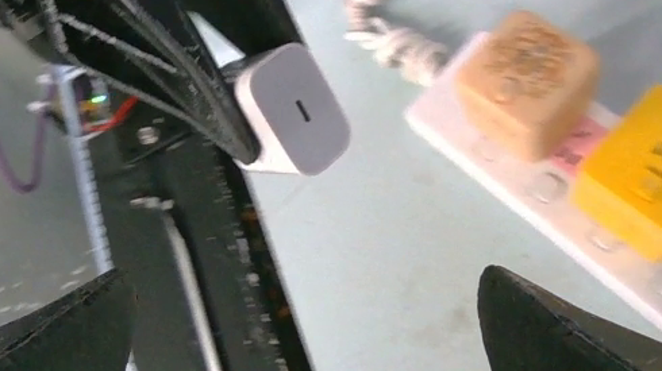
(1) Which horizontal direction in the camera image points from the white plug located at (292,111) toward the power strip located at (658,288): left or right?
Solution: right
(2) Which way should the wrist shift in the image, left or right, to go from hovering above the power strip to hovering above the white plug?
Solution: left
